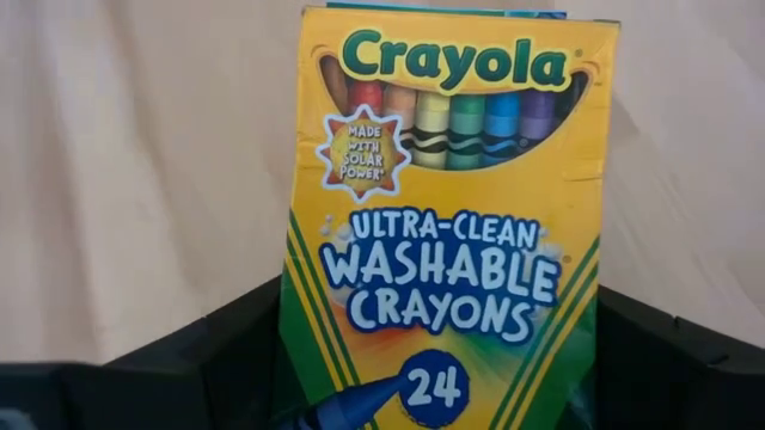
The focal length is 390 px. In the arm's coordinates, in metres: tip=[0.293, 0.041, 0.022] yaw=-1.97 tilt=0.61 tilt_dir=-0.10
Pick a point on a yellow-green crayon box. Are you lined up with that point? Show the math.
Yellow-green crayon box: pixel (445, 227)
Spot straight below the gripper: (421, 282)
Error right in the image ≈ 0.008 m
Error up in the image ≈ 0.010 m
Image right, in the arm's axes = (cos(yaw), sin(yaw)) = (cos(-1.97), sin(-1.97)) = (-0.389, -0.921)
Image up, in the arm's axes = (-sin(yaw), cos(yaw)) = (0.921, -0.389)
Move = error right × image right + error up × image up = 0.008 × (-0.389, -0.921) + 0.010 × (0.921, -0.389) = (0.006, -0.011) m
Goal = tip + move = (0.293, 0.041) + (0.006, -0.011) = (0.299, 0.030) m
Distance to move = √(0.006² + (-0.011)²) = 0.013 m
Lined up (within 0.02 m)? 0.013 < 0.02, so yes
